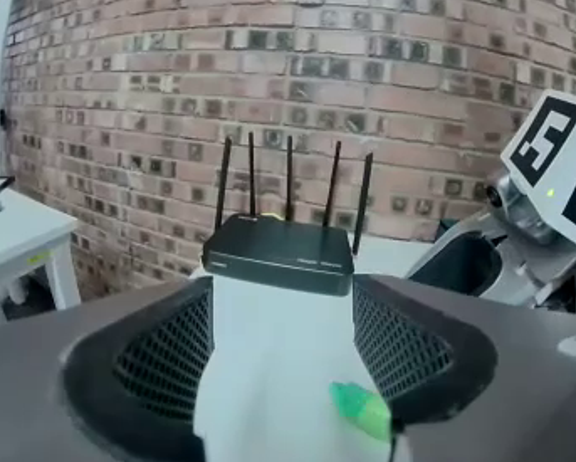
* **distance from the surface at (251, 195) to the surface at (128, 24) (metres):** 0.655
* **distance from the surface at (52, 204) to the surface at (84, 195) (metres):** 0.259
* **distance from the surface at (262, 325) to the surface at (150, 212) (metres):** 0.579
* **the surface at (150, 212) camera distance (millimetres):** 736
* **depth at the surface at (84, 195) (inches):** 30.8
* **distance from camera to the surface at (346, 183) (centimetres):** 58.5
